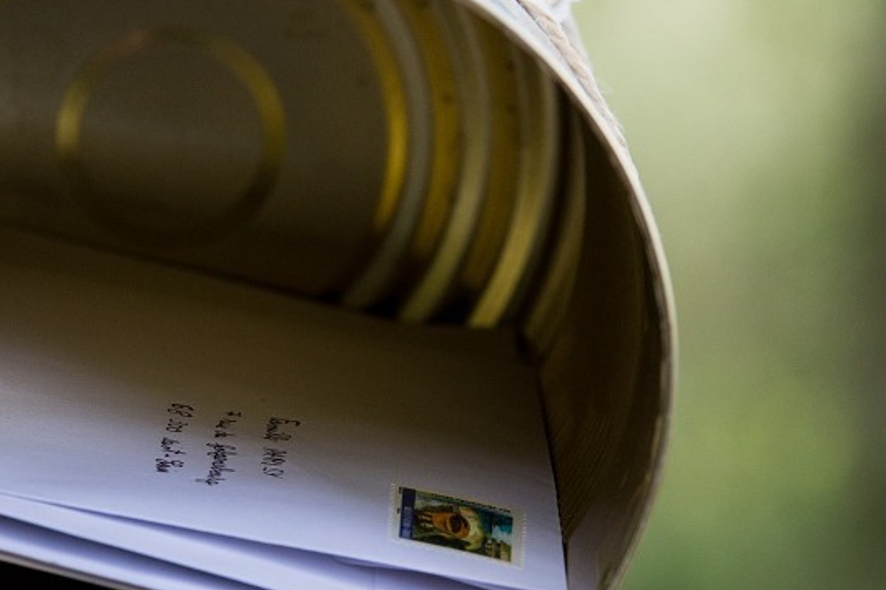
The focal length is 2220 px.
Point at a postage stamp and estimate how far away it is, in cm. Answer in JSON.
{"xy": [459, 524], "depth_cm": 37.4}
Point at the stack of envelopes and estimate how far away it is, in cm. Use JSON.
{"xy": [195, 444], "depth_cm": 38.7}
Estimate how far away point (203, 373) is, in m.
0.409
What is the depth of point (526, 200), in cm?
45.4
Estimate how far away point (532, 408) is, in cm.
40.8
